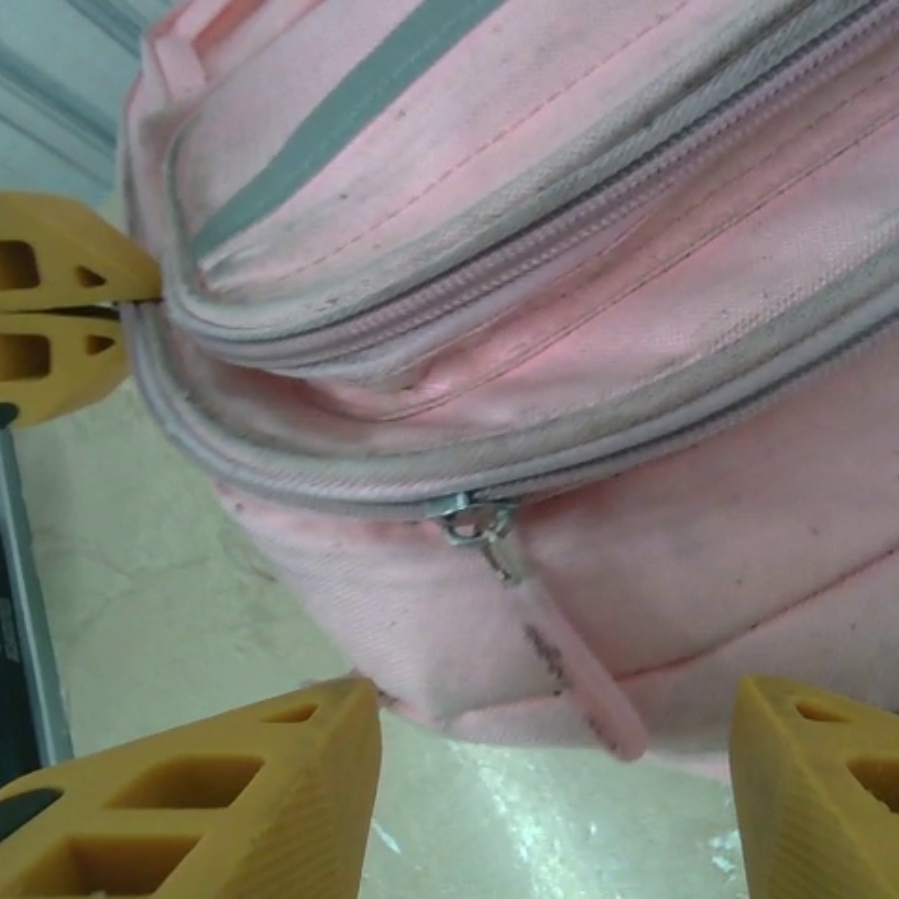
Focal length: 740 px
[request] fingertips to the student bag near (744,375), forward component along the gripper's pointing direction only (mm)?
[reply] about 24 mm
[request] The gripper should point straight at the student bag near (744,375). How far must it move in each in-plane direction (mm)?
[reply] right: 25 mm, up: 36 mm
